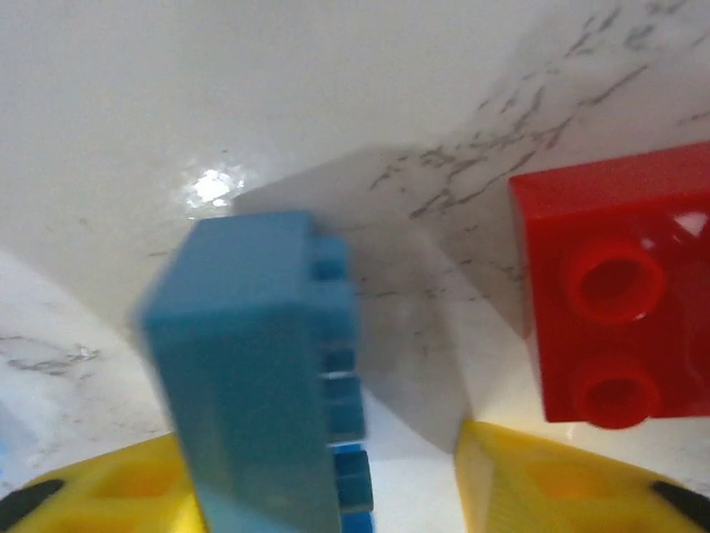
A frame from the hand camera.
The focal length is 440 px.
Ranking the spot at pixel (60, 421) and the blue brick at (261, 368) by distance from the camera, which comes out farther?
The spot at pixel (60, 421).
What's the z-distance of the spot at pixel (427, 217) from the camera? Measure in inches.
2.8 inches.
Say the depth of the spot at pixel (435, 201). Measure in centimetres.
7.0 centimetres.
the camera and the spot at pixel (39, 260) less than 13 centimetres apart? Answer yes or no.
Yes.
